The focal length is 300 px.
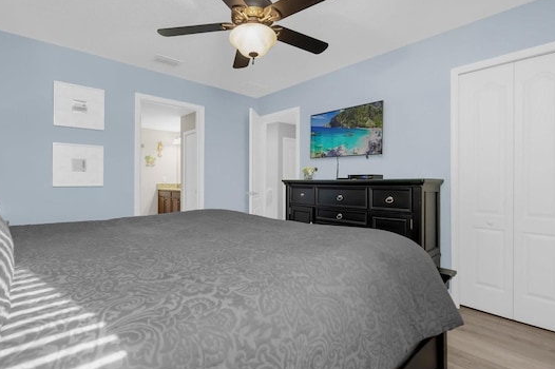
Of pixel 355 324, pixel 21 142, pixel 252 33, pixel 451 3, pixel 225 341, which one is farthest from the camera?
pixel 21 142

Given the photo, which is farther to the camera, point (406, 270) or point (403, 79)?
point (403, 79)

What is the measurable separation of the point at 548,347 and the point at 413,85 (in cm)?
245

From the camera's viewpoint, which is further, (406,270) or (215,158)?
(215,158)

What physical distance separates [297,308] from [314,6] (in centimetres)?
252

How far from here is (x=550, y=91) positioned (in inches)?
93.6

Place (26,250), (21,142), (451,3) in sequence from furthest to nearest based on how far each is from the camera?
(21,142)
(451,3)
(26,250)

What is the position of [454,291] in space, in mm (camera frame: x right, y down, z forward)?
(1661, 1008, 2835)

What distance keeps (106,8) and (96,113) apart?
129 cm

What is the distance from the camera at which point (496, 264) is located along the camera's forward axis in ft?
8.65

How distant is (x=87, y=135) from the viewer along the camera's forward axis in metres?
3.39

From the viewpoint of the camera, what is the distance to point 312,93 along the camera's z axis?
4.17 m

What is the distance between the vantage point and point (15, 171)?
2.94 metres

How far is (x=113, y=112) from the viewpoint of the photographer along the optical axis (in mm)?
3562

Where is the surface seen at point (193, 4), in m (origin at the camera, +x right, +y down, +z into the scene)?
(-0.69, -1.48, 2.47)

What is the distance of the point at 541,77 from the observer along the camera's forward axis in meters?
2.42

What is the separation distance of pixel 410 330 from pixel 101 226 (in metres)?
1.71

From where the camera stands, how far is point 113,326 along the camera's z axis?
0.57 metres

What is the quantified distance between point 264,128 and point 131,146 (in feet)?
6.74

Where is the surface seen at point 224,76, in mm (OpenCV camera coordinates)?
(-725, -1469, 4065)

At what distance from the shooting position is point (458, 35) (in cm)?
285

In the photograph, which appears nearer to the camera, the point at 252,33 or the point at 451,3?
the point at 252,33

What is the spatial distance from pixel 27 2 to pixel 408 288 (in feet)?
11.3
